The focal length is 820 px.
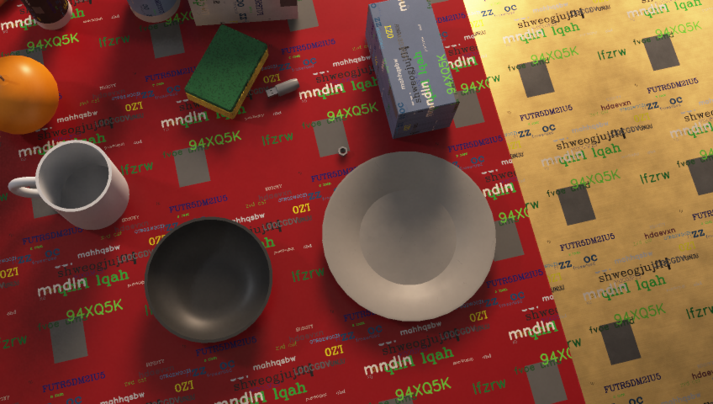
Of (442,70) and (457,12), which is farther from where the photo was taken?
(457,12)

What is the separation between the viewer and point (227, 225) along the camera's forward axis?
84.7cm

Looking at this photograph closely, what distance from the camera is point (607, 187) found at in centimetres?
156.6

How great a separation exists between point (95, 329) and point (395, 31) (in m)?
0.440

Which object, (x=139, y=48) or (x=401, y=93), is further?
(x=139, y=48)

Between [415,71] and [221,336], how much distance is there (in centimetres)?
33.7

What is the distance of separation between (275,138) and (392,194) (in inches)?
5.67

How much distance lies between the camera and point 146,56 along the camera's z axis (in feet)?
3.030

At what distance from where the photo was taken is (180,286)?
851mm

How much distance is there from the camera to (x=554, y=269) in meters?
1.519

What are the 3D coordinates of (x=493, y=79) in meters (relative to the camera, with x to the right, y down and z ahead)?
(0.273, -0.243, 1.618)

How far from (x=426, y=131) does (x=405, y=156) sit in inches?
1.84

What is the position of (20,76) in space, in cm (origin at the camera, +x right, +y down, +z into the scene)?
(-34.3, -12.8, 83.2)

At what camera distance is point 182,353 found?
83.7cm

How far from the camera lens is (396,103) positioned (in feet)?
2.760

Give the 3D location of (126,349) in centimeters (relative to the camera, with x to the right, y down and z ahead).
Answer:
(-23.6, 15.1, 83.5)

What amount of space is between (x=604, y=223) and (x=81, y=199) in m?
1.020

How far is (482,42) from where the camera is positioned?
5.377 feet

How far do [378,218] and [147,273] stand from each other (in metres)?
0.247

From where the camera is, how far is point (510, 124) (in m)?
1.593
